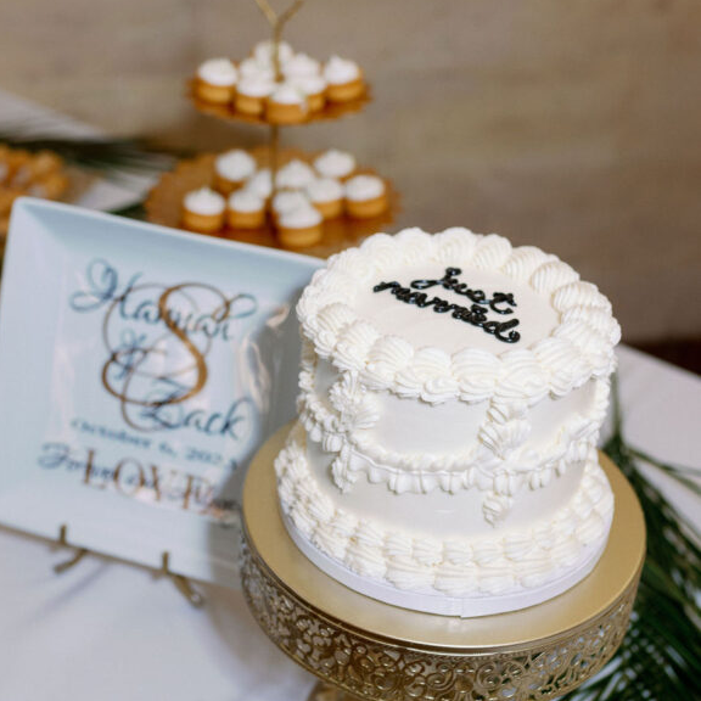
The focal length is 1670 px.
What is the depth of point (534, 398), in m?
0.896
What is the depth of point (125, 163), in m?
1.751
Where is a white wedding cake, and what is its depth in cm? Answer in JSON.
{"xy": [448, 422], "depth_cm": 90.4}
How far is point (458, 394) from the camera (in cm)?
89.3
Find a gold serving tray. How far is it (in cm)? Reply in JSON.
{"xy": [264, 234], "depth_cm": 147.1}
